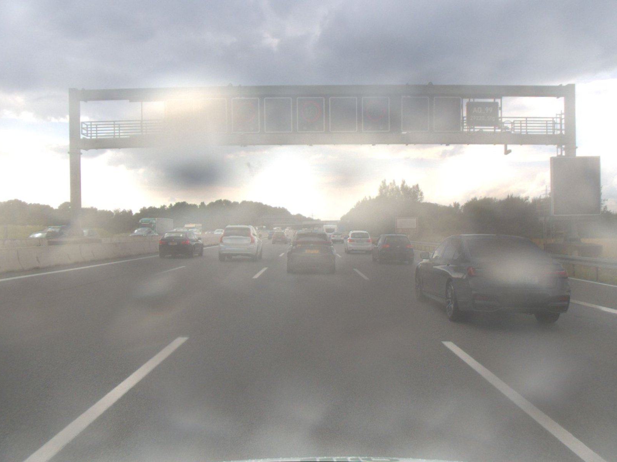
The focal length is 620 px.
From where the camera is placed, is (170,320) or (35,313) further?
(35,313)

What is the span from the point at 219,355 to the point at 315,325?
2766mm

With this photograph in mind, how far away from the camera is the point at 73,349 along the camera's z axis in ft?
27.2

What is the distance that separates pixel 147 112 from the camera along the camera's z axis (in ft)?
108

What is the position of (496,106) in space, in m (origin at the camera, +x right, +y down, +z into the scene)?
(10.17, -6.42, 33.42)

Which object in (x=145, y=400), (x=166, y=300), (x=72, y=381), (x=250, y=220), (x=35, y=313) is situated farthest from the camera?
(x=250, y=220)

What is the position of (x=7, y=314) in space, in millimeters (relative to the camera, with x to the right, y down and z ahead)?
(-5535, 1461, 11524)

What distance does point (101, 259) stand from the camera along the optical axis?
30402mm

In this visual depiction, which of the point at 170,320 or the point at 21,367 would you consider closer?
the point at 21,367

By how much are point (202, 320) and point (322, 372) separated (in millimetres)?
4551

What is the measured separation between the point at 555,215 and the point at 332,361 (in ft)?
93.2

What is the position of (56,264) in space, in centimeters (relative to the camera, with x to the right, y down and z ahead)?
(-1011, 127, 2510)

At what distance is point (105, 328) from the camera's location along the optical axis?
1004cm

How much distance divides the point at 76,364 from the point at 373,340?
4082 millimetres

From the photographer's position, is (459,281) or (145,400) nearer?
(145,400)

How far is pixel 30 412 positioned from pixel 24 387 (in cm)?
88

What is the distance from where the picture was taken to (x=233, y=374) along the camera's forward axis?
6.85 metres

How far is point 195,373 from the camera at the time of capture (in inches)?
271

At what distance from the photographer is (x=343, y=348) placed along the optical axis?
8380 mm

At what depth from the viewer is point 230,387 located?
625 centimetres

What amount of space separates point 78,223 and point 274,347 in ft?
91.0

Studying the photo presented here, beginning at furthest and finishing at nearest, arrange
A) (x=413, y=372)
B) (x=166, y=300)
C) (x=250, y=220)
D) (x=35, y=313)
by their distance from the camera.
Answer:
(x=250, y=220) → (x=166, y=300) → (x=35, y=313) → (x=413, y=372)

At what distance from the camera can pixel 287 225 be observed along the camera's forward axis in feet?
70.2
